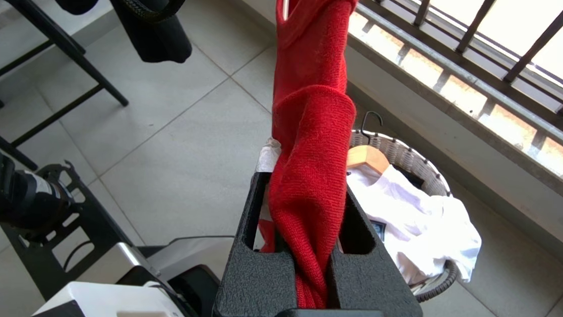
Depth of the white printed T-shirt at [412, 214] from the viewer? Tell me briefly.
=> Its depth is about 62.0 centimetres.
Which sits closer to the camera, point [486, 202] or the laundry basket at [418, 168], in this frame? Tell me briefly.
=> That's the laundry basket at [418, 168].
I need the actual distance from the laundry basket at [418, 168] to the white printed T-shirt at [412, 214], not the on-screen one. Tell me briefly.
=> Somewhere around 12.1 centimetres.
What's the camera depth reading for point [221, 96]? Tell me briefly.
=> Roughly 117.8 centimetres.
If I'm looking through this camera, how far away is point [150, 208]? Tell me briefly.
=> Point [150, 208] sits about 103.6 centimetres away.
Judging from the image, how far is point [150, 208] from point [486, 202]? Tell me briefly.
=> roughly 101.4 centimetres
